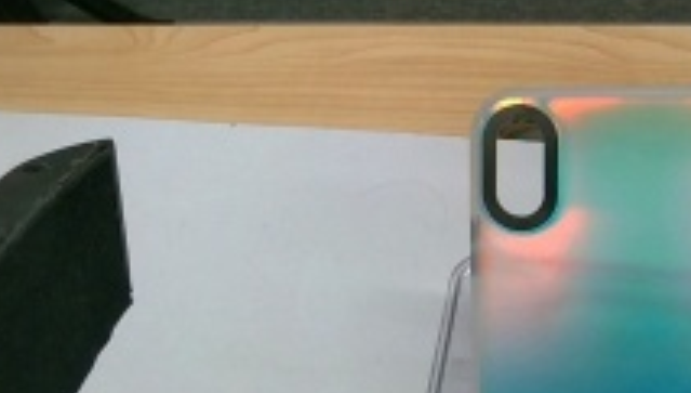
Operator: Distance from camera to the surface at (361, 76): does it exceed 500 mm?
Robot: nope
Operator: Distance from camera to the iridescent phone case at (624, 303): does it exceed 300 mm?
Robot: nope
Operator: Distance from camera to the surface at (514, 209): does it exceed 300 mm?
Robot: nope
